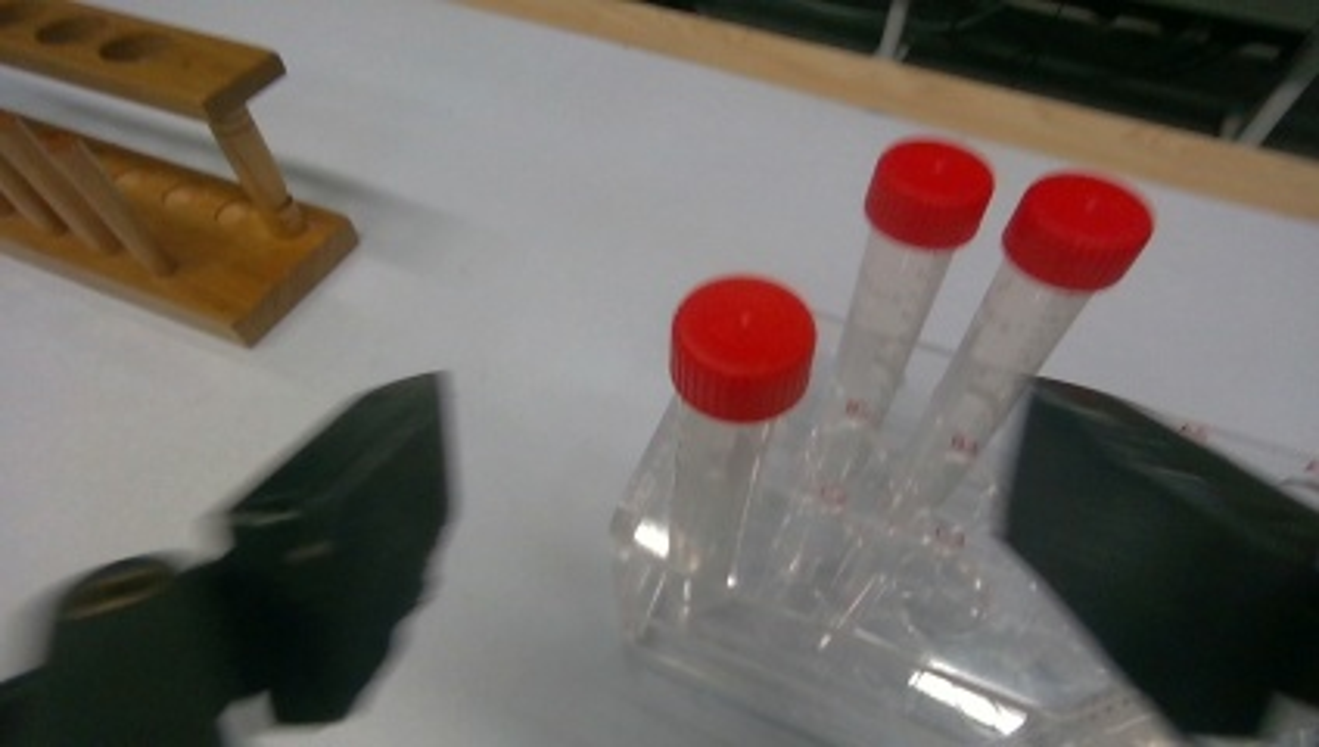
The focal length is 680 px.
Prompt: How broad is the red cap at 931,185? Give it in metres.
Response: 0.019 m

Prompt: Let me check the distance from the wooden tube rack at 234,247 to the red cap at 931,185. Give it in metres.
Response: 0.269 m

